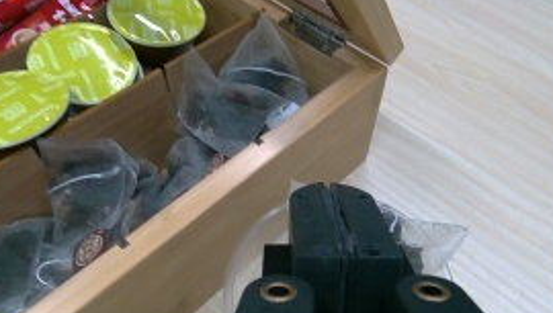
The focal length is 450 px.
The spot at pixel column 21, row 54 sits 24.0 cm from the camera.
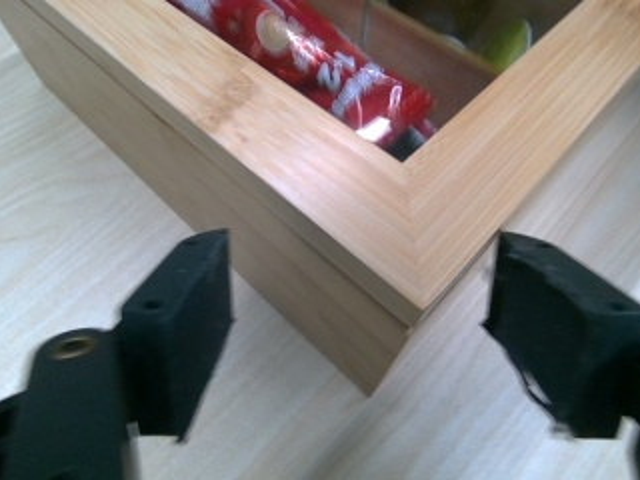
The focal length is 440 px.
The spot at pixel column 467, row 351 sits 16.1 cm from the camera.
